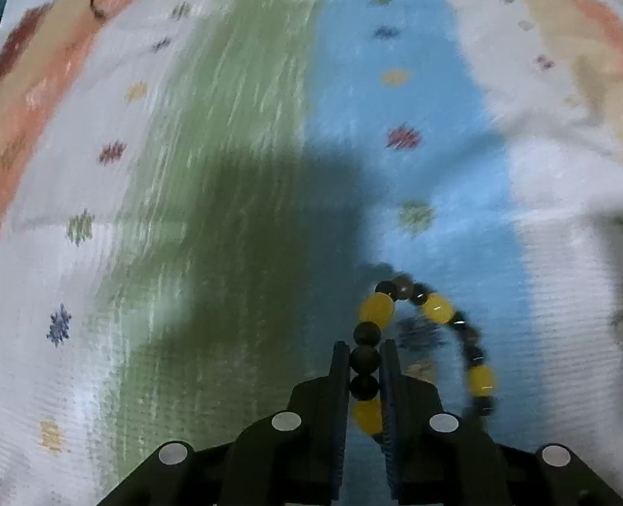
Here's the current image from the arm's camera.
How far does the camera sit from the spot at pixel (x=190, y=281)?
It's about 0.169 m away.
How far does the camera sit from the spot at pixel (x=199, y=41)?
It's about 0.252 m away.
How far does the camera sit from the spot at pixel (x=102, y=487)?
It's about 0.126 m away.
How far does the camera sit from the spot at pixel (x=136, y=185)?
It's about 0.195 m away.
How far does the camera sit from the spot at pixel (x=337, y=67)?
It's about 0.229 m away.
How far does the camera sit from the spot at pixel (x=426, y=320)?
It's about 0.157 m away.
